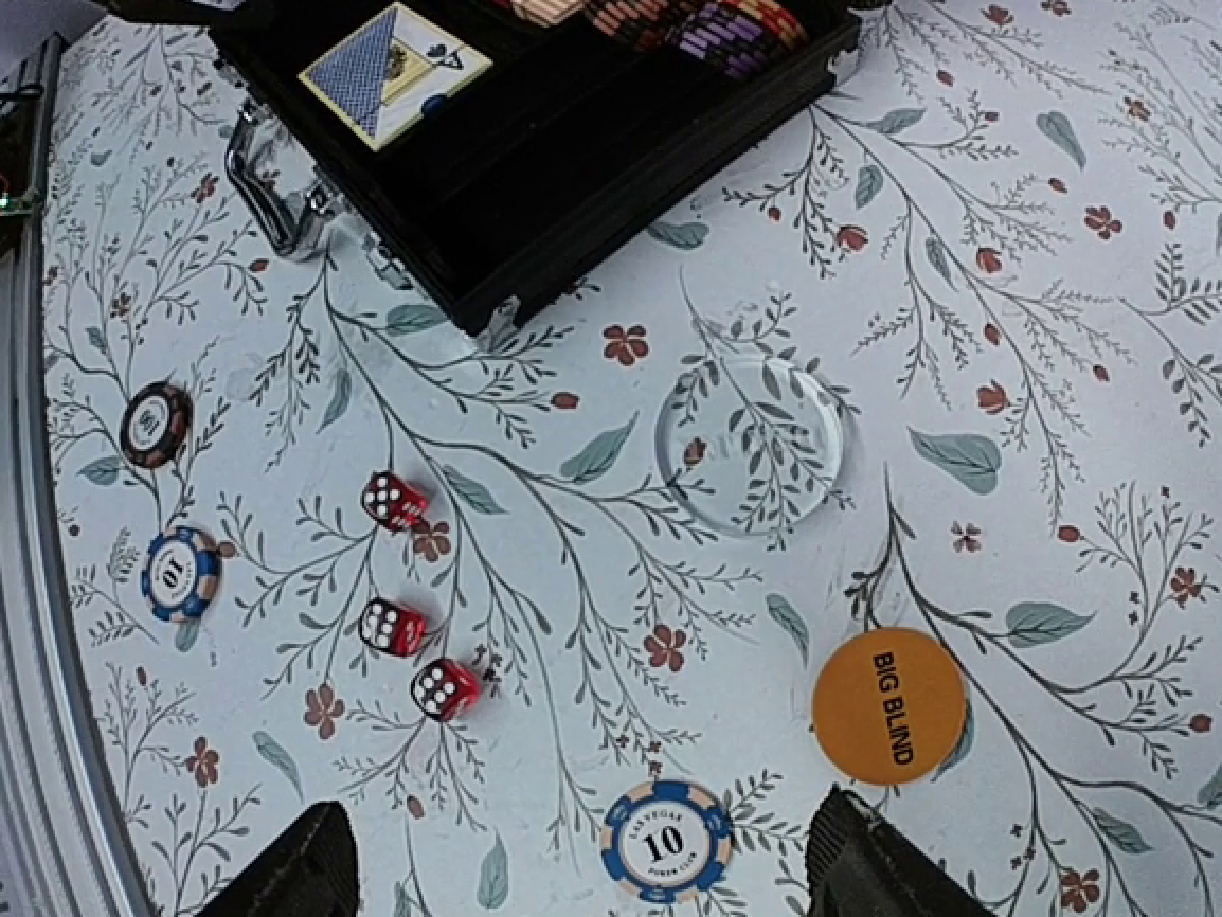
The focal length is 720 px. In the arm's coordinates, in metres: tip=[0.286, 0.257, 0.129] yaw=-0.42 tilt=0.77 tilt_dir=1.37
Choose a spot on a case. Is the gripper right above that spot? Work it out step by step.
Case: at (581, 136)
Going straight down, the gripper lands at: (667, 759)
Error right in the image ~ -0.017 m
Error up in the image ~ 0.225 m
Image right, in the arm's axes = (cos(yaw), sin(yaw)) = (cos(-0.42), sin(-0.42)) = (0.913, -0.408)
Image up, in the arm's axes = (-sin(yaw), cos(yaw)) = (0.408, 0.913)
Move = error right * image right + error up * image up = -0.017 * (0.913, -0.408) + 0.225 * (0.408, 0.913) = (0.076, 0.212) m
New position = tip + move = (0.286, 0.257) + (0.076, 0.212) = (0.362, 0.469) m
Distance to move = sqrt(0.076**2 + 0.212**2) = 0.225 m
Lined up (within 0.02 m)? 0.225 >= 0.02, so no
